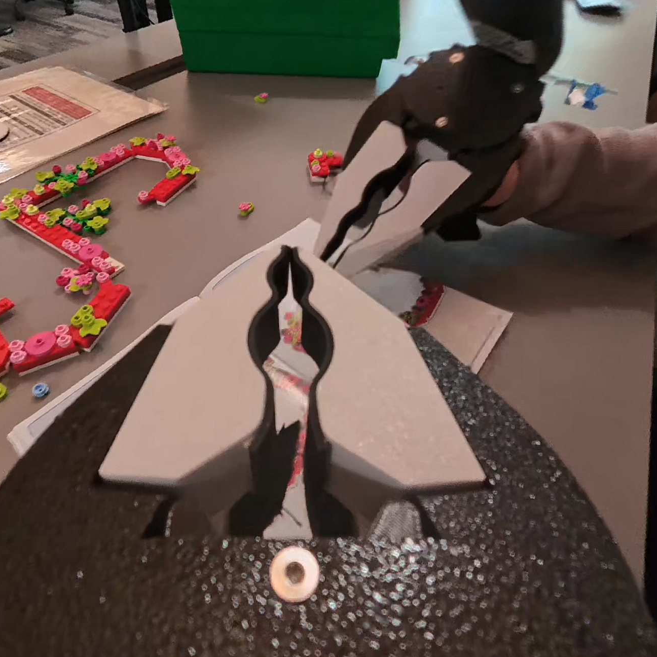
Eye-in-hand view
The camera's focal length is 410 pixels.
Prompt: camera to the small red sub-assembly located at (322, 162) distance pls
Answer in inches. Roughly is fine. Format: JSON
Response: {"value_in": 15}

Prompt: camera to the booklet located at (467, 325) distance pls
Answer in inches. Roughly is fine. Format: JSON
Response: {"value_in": 11}

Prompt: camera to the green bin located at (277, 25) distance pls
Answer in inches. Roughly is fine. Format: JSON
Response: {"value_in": 19}

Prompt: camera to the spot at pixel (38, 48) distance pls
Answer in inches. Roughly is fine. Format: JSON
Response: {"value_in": 96}

